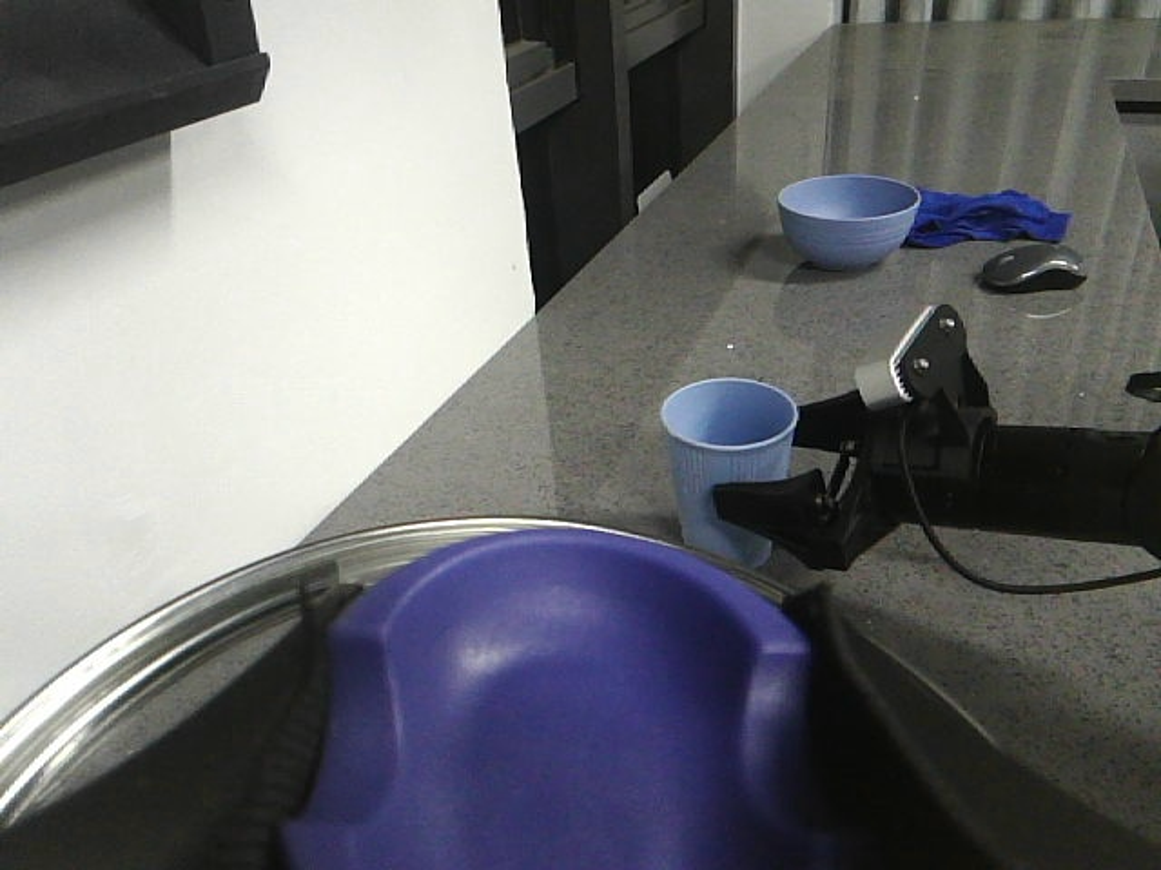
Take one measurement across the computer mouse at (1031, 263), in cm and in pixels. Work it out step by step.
Physical size ≈ 4.5 cm
Endpoints: (1030, 245), (1034, 290)
Apparent size = sqrt((1034 - 1030)^2 + (290 - 245)^2) = 45 px
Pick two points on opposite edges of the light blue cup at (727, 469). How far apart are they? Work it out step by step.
Physical size ≈ 6.0 cm
Endpoints: (672, 459), (778, 478)
Apparent size = sqrt((778 - 672)^2 + (478 - 459)^2) = 108 px
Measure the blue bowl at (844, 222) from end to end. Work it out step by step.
Physical size ≈ 12.6 cm
Endpoints: (782, 222), (913, 222)
Apparent size = 913 - 782 = 131 px
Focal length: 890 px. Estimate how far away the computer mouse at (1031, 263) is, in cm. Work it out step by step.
Distance from the camera = focal length * physical size / apparent size = 890 * 4.5 / 45 = 89.0 cm
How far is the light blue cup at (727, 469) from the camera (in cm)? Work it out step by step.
Distance from the camera = focal length * physical size / apparent size = 890 * 6.0 / 108 = 49.4 cm
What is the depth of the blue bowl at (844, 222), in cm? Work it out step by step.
Distance from the camera = focal length * physical size / apparent size = 890 * 12.6 / 131 = 85.6 cm
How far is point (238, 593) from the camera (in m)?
0.232
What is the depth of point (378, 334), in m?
0.679
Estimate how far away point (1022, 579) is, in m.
0.537
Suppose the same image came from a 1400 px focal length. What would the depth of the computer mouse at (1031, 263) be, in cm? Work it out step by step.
Distance from the camera = focal length * physical size / apparent size = 1400 * 4.5 / 45 = 140.0 cm
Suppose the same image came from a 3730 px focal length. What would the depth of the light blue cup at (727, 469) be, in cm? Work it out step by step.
Distance from the camera = focal length * physical size / apparent size = 3730 * 6.0 / 108 = 207.2 cm
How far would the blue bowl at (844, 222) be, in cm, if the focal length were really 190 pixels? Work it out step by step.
Distance from the camera = focal length * physical size / apparent size = 190 * 12.6 / 131 = 18.3 cm
